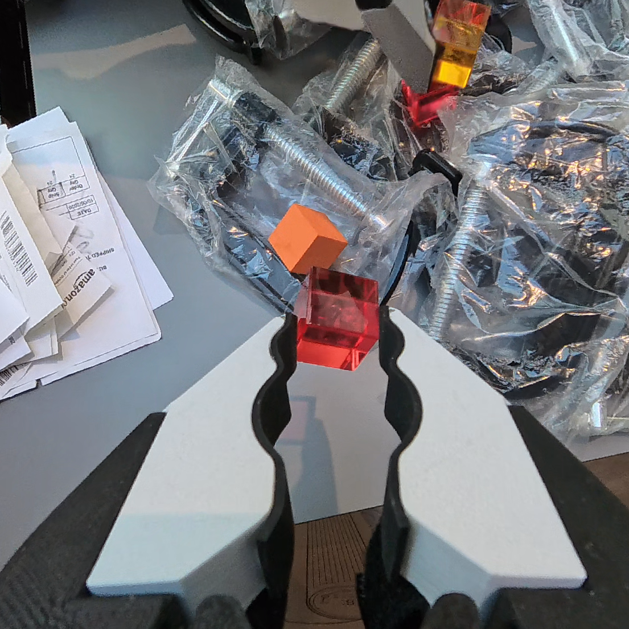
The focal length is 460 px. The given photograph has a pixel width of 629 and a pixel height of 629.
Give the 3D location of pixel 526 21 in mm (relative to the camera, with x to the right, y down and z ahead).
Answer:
(146, -198, 324)

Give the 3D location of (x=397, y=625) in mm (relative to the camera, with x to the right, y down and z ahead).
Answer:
(35, 131, 180)

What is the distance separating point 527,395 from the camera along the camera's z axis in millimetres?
208

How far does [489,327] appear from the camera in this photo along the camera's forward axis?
215 millimetres

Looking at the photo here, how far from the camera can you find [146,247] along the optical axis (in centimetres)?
28.1

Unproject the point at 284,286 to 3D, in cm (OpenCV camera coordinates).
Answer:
(-1.6, -1.5, 26.2)

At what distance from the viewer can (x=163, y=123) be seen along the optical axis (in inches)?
11.89

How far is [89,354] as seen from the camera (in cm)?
26.3

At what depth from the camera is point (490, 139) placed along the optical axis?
215 mm

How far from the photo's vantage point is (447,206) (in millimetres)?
230

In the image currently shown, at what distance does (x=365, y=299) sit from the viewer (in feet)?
0.499

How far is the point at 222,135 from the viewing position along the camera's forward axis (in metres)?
0.272
